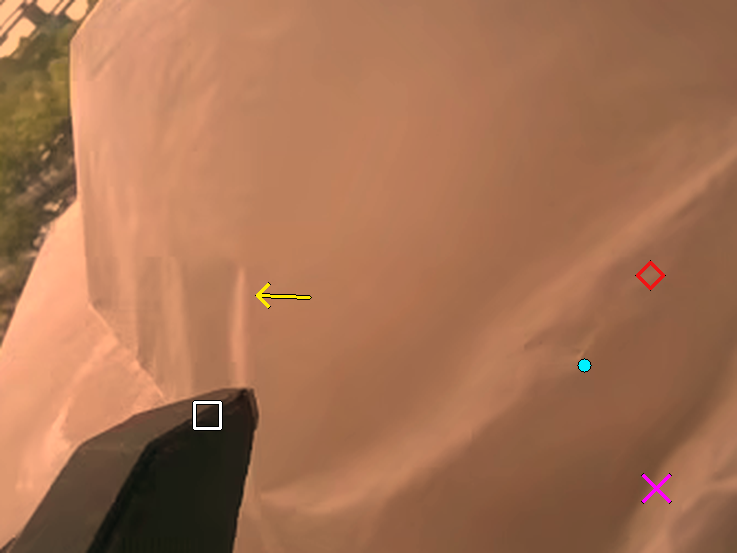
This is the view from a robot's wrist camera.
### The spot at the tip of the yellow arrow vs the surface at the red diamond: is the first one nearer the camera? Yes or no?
No

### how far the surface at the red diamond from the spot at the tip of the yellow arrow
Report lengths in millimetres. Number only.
75

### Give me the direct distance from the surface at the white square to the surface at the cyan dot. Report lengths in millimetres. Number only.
54

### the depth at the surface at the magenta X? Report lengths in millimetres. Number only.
105

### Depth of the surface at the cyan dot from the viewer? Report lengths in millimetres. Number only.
117

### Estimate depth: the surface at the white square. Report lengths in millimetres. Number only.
89

